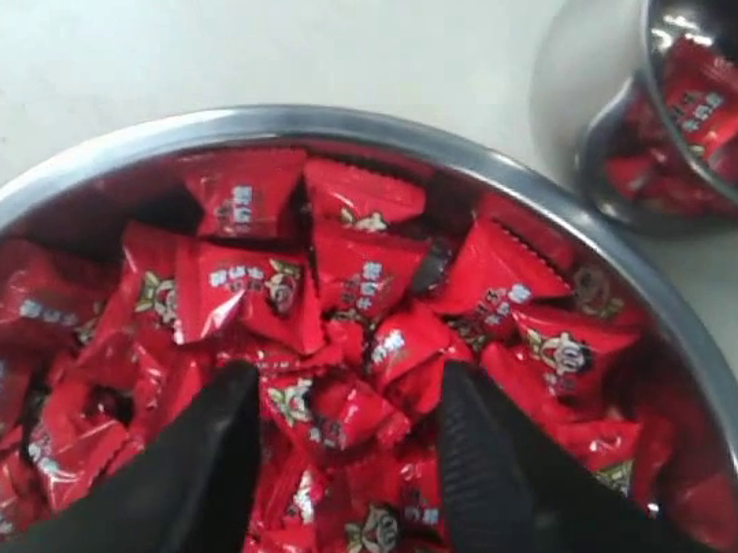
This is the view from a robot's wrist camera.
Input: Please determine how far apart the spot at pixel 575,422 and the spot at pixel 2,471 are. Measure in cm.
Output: ~14.4 cm.
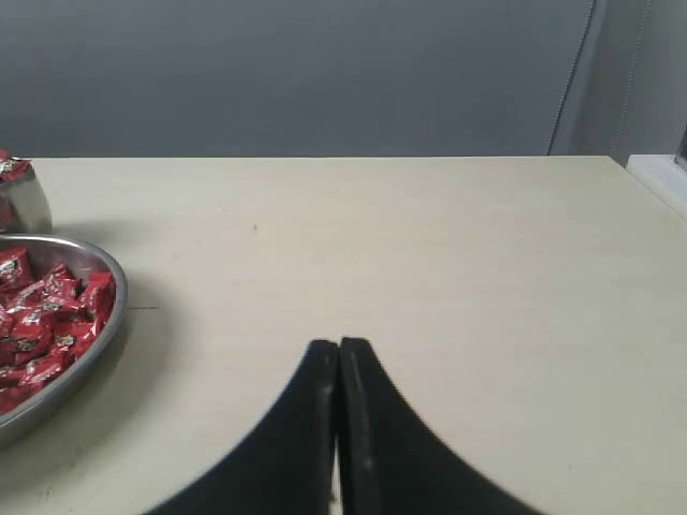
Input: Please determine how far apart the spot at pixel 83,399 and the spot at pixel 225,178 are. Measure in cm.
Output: ~33.2 cm.
